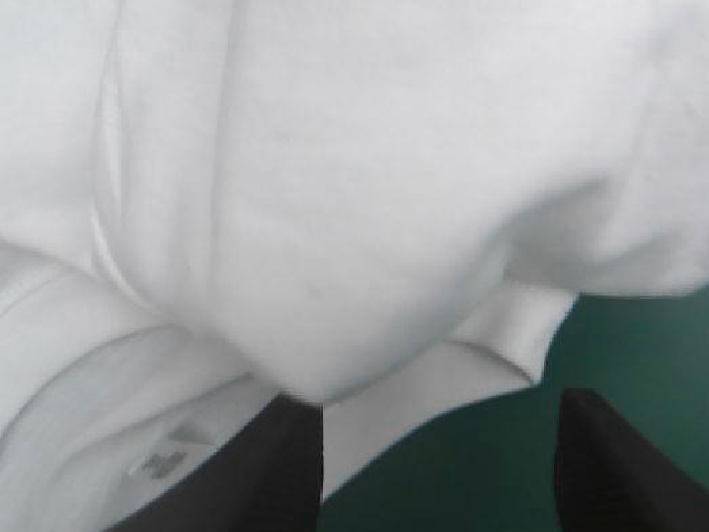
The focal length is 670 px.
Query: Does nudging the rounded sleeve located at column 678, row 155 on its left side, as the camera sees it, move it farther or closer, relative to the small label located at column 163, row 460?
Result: farther
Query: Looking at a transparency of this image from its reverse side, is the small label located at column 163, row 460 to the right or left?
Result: right
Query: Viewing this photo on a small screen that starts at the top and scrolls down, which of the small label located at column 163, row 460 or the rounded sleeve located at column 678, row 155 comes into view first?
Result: the rounded sleeve
